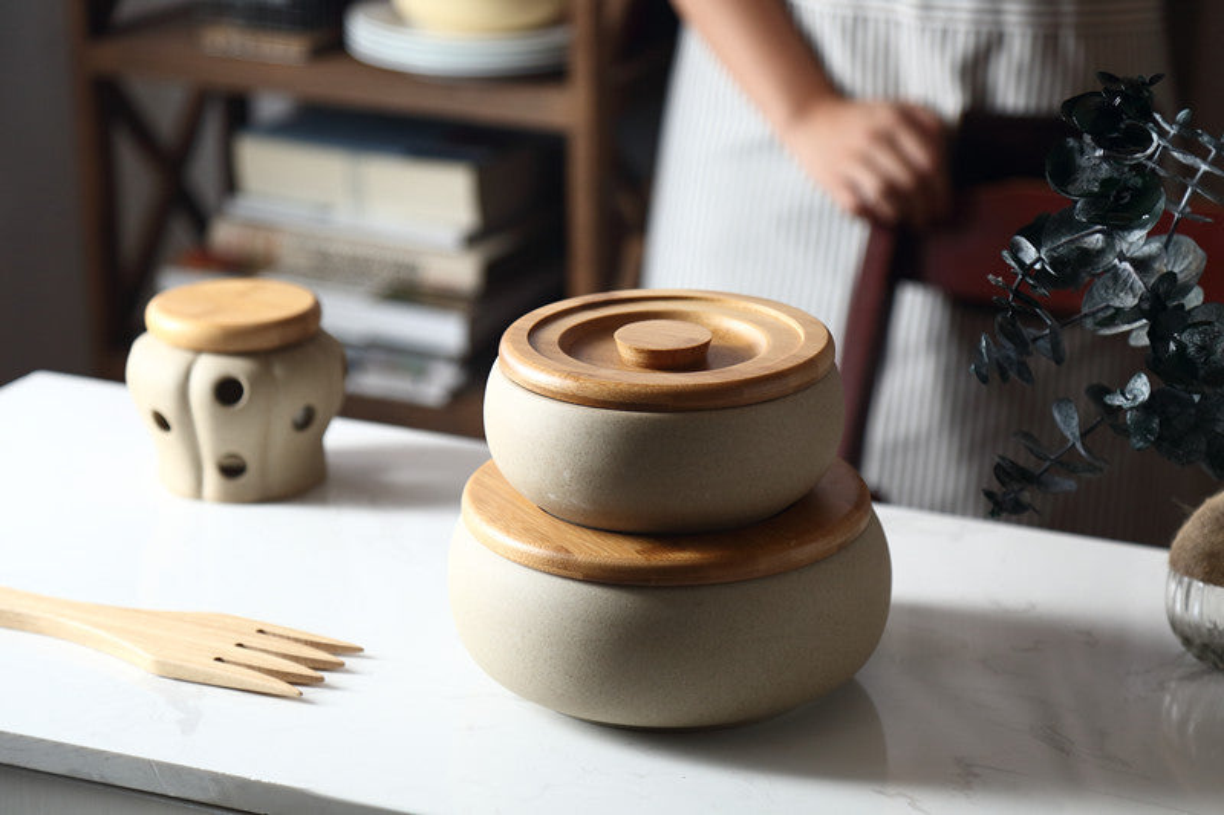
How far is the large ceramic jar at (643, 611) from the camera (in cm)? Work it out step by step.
Opposite edges: (449, 594), (892, 594)
Actual size ≈ 20.9 cm
Size in pixels = 892 − 449 = 443 px
Focal length ≈ 2580 px
Distance from the camera = focal length × actual size / size in pixels = 2580 × 20.9 / 443 = 121.7 cm
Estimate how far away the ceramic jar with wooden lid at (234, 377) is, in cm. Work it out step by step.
Opposite edges: (237, 277), (237, 503)
Actual size ≈ 12.9 cm
Size in pixels = 503 − 277 = 226 px
Distance from the camera = focal length × actual size / size in pixels = 2580 × 12.9 / 226 = 147.3 cm
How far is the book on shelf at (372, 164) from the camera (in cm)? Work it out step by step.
Opposite edges: (232, 149), (542, 190)
Actual size ≈ 36.1 cm
Size in pixels = √((542 − 232)² + (190 − 149)²) = 313 px
Distance from the camera = focal length × actual size / size in pixels = 2580 × 36.1 / 313 = 297.6 cm
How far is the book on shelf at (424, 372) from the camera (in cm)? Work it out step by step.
Opposite edges: (346, 360), (481, 381)
Actual size ≈ 15.5 cm
Size in pixels = √((481 − 346)² + (381 − 360)²) = 137 px
Distance from the camera = focal length × actual size / size in pixels = 2580 × 15.5 / 137 = 291.9 cm
